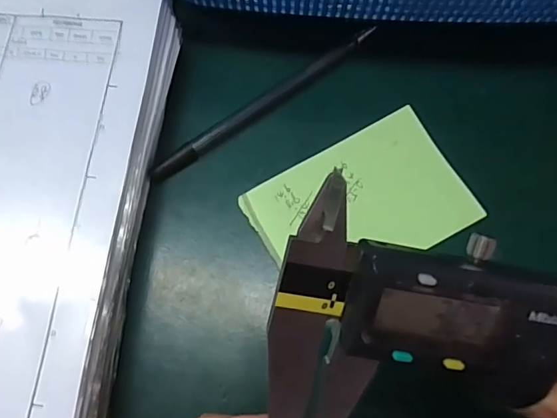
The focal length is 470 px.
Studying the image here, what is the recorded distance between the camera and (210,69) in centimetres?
26.8

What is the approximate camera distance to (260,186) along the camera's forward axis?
234mm

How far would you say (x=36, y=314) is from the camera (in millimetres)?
183

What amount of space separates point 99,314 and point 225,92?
0.472 ft

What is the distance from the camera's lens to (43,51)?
8.70 inches

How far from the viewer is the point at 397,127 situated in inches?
9.55

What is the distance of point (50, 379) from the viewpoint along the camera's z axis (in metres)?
0.175

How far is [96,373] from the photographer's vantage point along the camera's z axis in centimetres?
18.2

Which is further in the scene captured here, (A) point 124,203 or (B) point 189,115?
(B) point 189,115

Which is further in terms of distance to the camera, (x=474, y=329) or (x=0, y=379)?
(x=0, y=379)

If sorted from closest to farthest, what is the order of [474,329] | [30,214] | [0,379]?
1. [474,329]
2. [0,379]
3. [30,214]

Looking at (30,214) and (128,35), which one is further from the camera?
(128,35)

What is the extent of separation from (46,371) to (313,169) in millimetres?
148

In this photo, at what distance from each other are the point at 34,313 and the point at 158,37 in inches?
5.49

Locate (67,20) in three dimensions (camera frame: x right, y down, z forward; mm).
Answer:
(-104, -93, 225)

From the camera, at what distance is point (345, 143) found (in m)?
0.240

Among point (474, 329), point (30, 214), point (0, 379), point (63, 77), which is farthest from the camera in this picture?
point (63, 77)

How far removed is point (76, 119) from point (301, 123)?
0.112m

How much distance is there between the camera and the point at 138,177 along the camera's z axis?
21.1cm

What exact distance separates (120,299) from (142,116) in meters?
0.084

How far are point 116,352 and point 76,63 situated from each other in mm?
137

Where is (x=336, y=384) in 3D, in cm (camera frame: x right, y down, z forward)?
(1.6, 4.8, 13.2)

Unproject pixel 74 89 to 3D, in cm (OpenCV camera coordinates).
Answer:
(-9.6, -5.7, 21.6)
